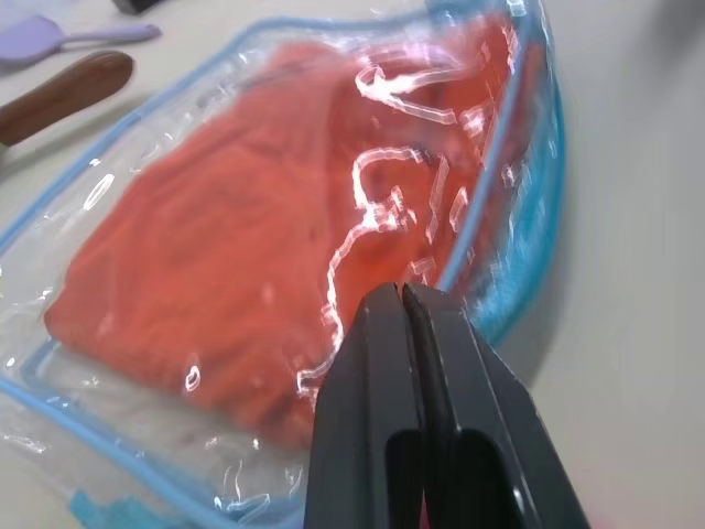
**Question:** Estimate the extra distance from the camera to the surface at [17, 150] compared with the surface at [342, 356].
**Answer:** 27.3 centimetres

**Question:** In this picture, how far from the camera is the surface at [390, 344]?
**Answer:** 6.7 centimetres

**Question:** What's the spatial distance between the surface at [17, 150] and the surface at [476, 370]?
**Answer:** 41.2 centimetres

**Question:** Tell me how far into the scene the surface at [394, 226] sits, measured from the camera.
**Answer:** 12.8 centimetres

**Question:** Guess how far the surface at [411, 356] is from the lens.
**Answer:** 7.0 centimetres

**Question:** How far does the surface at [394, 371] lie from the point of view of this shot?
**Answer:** 6.3 centimetres

